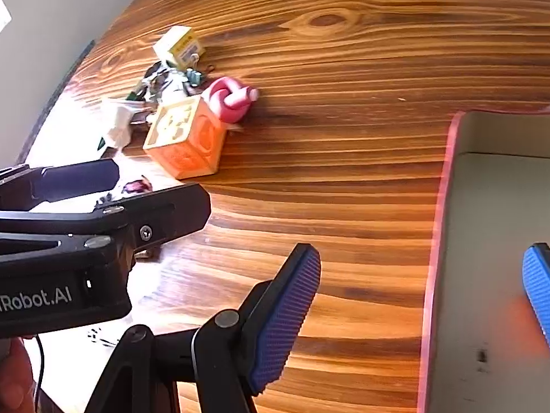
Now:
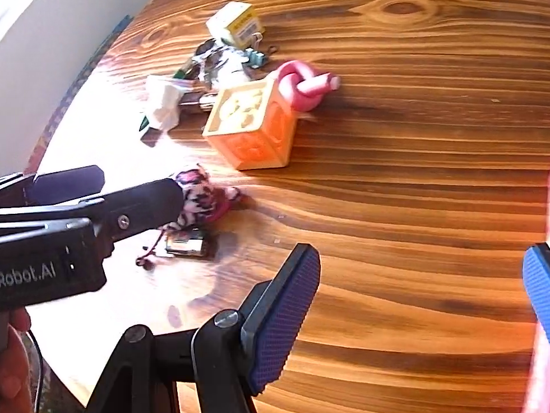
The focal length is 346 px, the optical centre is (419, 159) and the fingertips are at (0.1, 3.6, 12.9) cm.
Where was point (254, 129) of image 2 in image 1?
[182, 140]
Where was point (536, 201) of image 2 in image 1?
[436, 191]
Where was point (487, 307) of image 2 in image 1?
[387, 293]
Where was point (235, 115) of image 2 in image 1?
[168, 129]
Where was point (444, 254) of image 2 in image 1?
[347, 245]
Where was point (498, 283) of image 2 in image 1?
[399, 271]
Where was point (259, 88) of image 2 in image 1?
[189, 103]
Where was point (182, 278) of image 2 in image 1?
[134, 278]
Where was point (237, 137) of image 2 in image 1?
[171, 149]
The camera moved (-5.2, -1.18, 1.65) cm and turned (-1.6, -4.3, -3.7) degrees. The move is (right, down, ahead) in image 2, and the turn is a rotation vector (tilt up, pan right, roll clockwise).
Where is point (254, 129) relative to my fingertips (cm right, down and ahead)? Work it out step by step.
Match in image 1: (182, 140)
Lens distortion: too large to triangulate
Estimated depth ≈ 22.6 cm
Right of the camera ≈ -11.8 cm
Down from the camera ≈ -2.2 cm
From the fingertips = (right, down, depth) - fingertips = (-11.8, -2.2, 22.6) - (0.1, 3.6, 12.9) = (-11.9, -5.8, 9.7) cm
Between the fingers? no
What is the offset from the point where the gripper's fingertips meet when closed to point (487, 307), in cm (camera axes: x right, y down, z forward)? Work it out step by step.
Match in image 1: (387, 293)
Lens distortion: too large to triangulate
Estimated depth ≈ 19.7 cm
Right of the camera ≈ 4.2 cm
Down from the camera ≈ 9.1 cm
From the fingertips = (right, down, depth) - fingertips = (4.2, 9.1, 19.7) - (0.1, 3.6, 12.9) = (4.1, 5.5, 6.8) cm
Between the fingers? no
